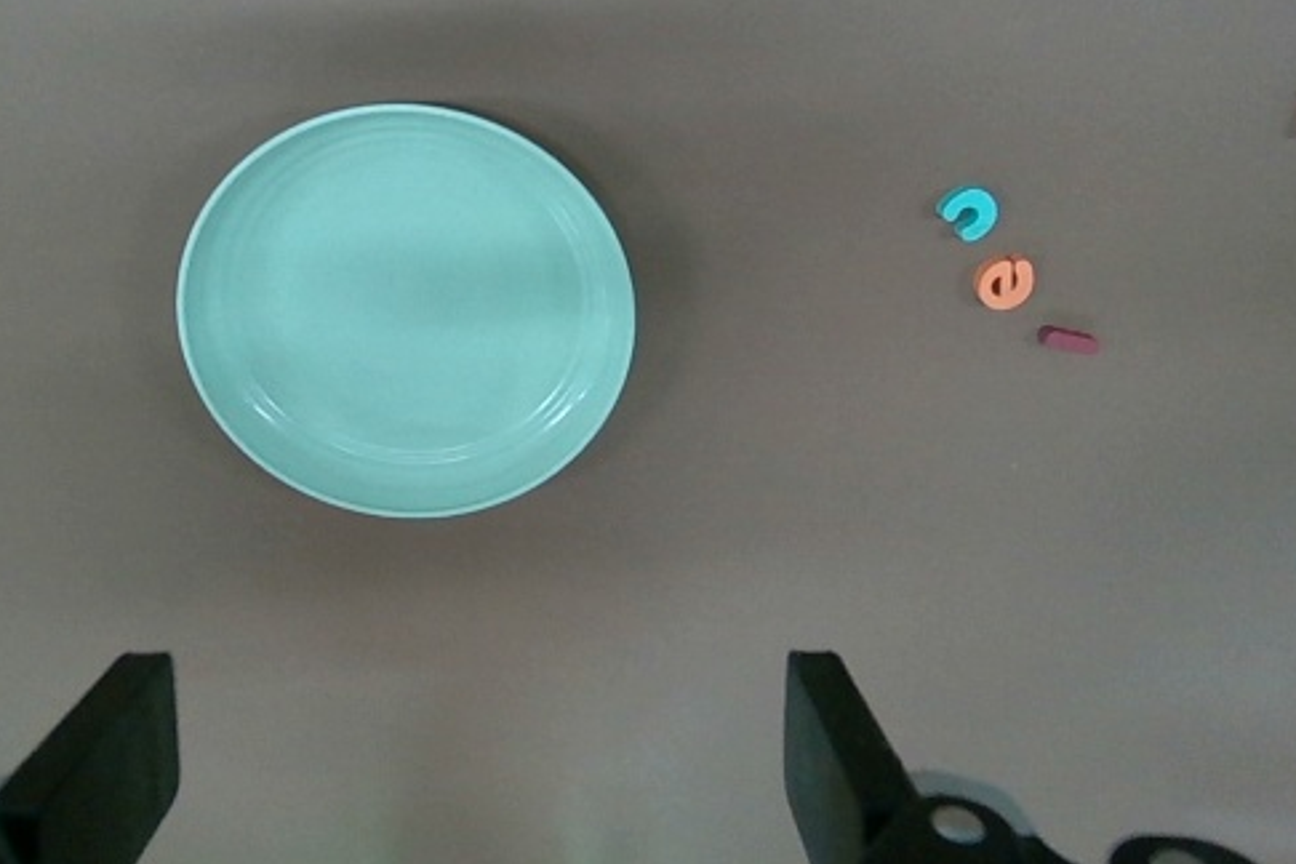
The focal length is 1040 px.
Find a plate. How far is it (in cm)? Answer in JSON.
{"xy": [409, 300], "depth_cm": 46.5}
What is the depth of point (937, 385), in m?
0.50
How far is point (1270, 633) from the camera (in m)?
0.57
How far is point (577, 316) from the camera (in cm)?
46.7
